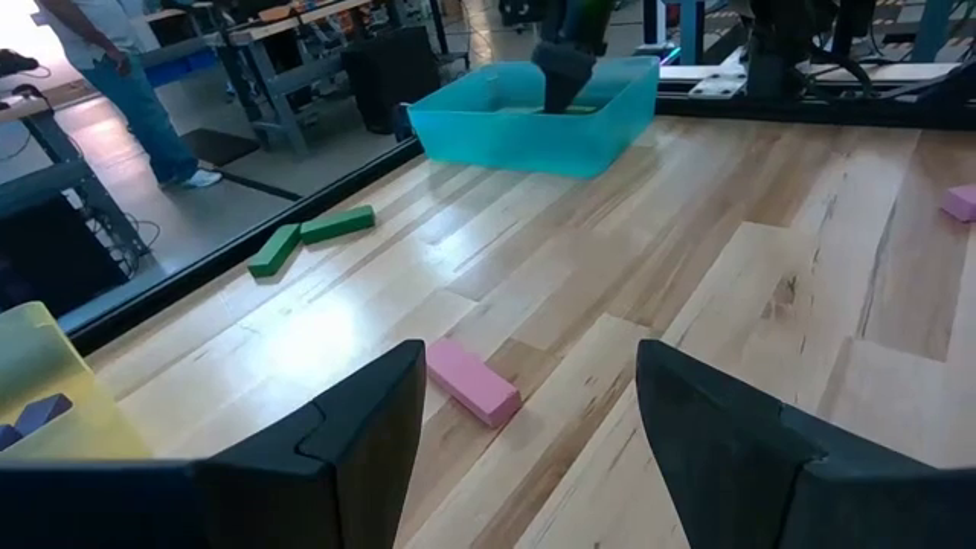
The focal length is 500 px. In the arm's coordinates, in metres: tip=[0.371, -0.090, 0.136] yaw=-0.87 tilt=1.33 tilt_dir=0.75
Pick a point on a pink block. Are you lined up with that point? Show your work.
Pink block: at (475, 380)
Going straight down, the gripper lands: below the picture
Error right in the picture ≈ -0.045 m
Error up in the picture ≈ 0.127 m
Picture right, in the arm's axes = (cos(yaw), sin(yaw)) = (cos(-0.87), sin(-0.87)) = (0.645, -0.764)
Picture up, in the arm's axes = (-sin(yaw), cos(yaw)) = (0.764, 0.645)
Move = error right * picture right + error up * picture up = -0.045 * (0.645, -0.764) + 0.127 * (0.764, 0.645) = (0.068, 0.116) m
Target = tip + move = (0.371, -0.090) + (0.068, 0.116) = (0.439, 0.026) m
Length of the move = sqrt(0.068^2 + 0.116^2) = 0.134 m
Lined up (within 0.02 m)? 0.134 >= 0.02, so no
